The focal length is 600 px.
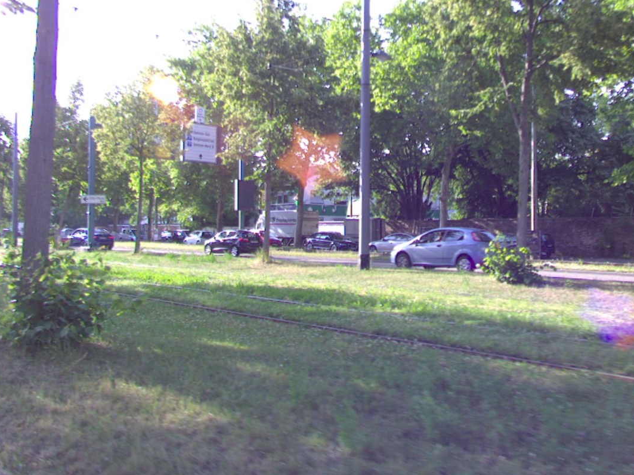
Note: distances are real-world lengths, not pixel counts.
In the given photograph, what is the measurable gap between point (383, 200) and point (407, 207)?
15.0 feet

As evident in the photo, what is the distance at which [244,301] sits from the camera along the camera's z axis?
36.7ft

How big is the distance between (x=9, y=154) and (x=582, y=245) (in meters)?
39.1

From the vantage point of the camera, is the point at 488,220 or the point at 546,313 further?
the point at 488,220

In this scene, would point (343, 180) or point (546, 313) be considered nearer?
point (546, 313)

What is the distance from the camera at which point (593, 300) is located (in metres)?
11.1

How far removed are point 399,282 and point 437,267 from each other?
432 centimetres

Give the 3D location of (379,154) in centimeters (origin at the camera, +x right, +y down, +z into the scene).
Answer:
(411, -529, 3842)

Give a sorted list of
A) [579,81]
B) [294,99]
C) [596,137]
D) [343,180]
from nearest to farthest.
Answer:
[579,81] < [294,99] < [596,137] < [343,180]

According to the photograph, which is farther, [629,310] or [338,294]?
[338,294]

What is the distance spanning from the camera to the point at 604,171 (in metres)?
40.1

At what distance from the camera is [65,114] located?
35502mm

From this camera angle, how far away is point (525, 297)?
12.0 metres

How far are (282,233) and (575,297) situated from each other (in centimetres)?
4830

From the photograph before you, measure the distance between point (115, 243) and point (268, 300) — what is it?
29.6 m

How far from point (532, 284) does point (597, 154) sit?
32850 millimetres

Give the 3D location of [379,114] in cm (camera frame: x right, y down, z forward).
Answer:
(349, -667, 3268)

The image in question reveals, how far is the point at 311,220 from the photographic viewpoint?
5829cm

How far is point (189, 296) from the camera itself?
12157mm

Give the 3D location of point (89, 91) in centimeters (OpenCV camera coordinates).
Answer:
(-1325, -840, 3644)

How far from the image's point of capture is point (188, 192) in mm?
46518

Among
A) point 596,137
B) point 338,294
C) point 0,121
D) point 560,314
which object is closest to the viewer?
point 560,314

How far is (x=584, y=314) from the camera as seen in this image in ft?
29.0
